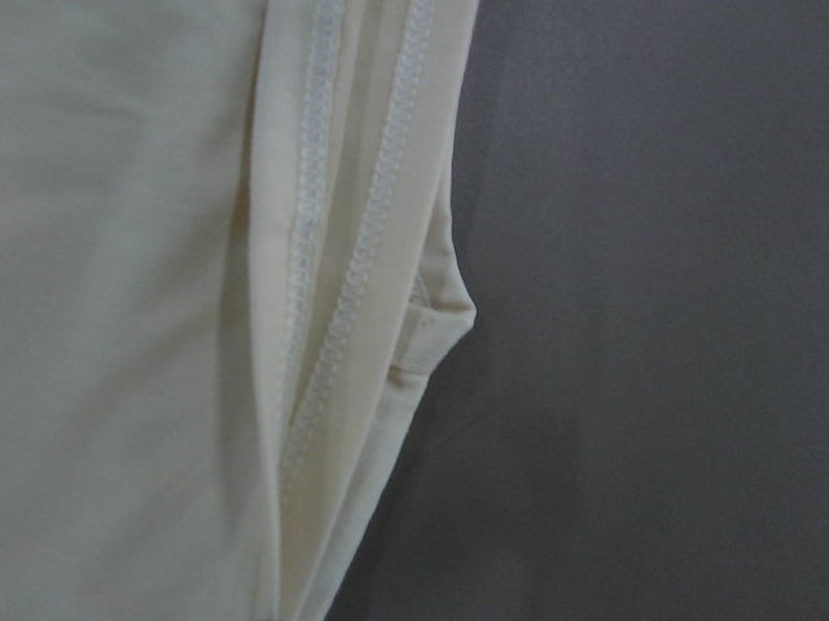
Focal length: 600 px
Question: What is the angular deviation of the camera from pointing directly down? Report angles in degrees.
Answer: About 12°.

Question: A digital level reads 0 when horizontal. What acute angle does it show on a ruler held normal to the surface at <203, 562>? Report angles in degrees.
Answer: About 88°.

